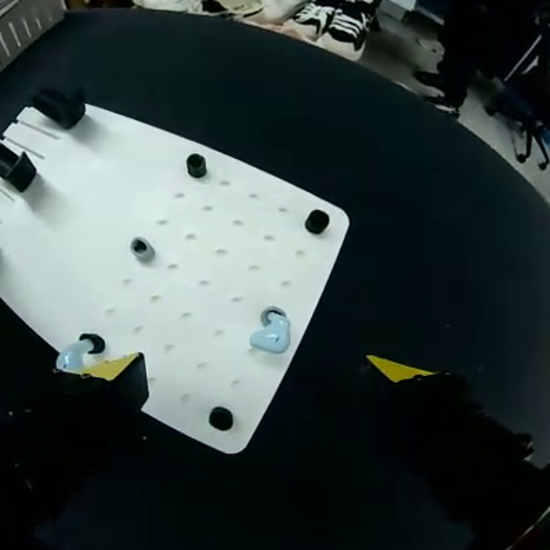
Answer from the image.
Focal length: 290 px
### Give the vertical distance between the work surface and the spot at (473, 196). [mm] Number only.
0

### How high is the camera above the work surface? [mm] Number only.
164

